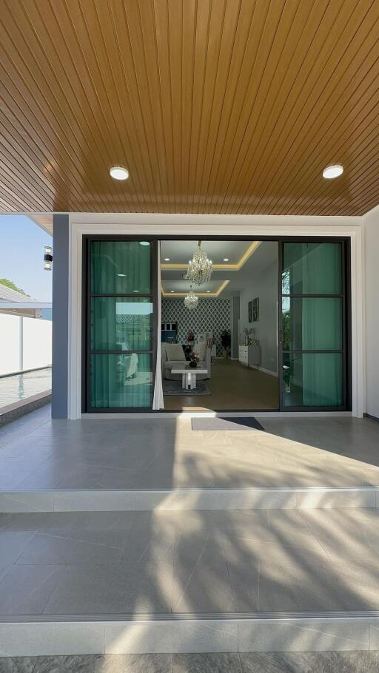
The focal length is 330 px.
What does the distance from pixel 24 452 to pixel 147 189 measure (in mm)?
2943

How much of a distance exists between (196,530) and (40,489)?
1135 mm

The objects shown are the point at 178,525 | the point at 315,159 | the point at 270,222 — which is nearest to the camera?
the point at 178,525

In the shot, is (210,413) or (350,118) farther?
(210,413)

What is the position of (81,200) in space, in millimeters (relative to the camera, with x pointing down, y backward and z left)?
(-1597, -3875, 1260)

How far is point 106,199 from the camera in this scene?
388 centimetres

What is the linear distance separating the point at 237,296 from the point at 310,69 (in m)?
12.0

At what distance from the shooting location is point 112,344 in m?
4.48

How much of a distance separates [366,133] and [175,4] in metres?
1.76

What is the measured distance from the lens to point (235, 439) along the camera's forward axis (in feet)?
11.2

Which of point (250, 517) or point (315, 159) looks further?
point (315, 159)

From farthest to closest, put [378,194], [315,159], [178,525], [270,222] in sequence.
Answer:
[270,222] → [378,194] → [315,159] → [178,525]

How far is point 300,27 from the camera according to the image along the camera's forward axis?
5.72 feet

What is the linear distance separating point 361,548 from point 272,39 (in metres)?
2.87

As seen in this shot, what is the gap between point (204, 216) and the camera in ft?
14.2

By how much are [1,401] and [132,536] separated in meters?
3.83

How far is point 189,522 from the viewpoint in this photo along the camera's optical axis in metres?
2.15

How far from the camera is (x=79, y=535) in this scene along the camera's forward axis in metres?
2.02

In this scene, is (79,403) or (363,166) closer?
(363,166)

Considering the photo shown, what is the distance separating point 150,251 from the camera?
177 inches

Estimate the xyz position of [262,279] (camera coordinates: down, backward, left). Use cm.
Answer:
(-173, -997, -219)

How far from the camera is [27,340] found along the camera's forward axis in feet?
26.9

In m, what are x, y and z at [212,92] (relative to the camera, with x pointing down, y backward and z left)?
(-1.60, -2.17, -0.15)
